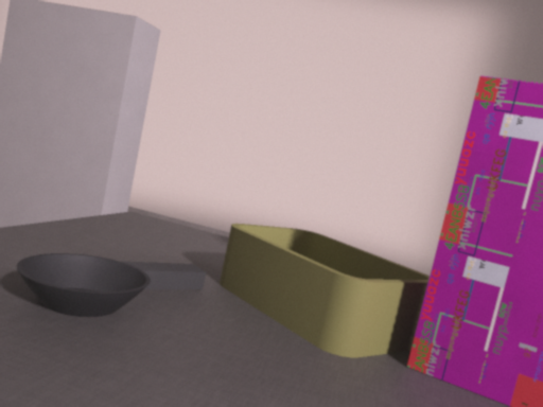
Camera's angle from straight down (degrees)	84°
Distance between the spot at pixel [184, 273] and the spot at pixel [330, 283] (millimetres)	150mm
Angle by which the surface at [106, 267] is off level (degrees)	54°
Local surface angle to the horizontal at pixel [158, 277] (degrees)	88°
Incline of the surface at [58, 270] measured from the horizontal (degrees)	51°
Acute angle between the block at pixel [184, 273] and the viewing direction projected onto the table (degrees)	53°
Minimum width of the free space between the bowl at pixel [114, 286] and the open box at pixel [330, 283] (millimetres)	106mm
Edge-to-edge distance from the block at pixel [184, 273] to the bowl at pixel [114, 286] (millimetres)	14mm
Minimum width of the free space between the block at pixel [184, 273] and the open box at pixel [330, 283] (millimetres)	27mm
